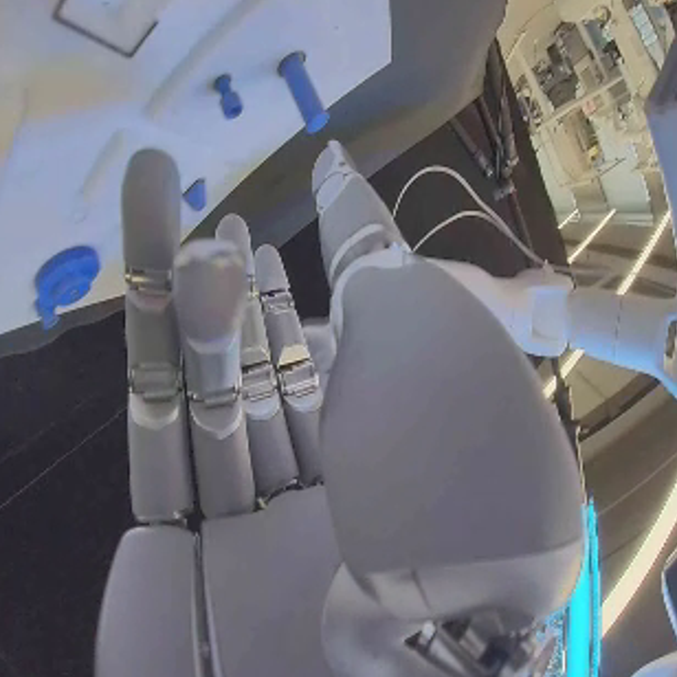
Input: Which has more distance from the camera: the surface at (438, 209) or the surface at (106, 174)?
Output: surface at (438, 209)
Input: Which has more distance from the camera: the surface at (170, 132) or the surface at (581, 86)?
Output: surface at (581, 86)
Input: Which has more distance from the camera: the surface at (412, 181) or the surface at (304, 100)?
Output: surface at (412, 181)
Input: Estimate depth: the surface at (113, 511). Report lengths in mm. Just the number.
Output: 637
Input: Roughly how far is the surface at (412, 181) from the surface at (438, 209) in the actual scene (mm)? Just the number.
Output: 88
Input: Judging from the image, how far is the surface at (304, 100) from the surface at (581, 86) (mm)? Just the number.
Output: 3905
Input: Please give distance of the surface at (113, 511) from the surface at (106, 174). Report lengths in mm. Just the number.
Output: 811
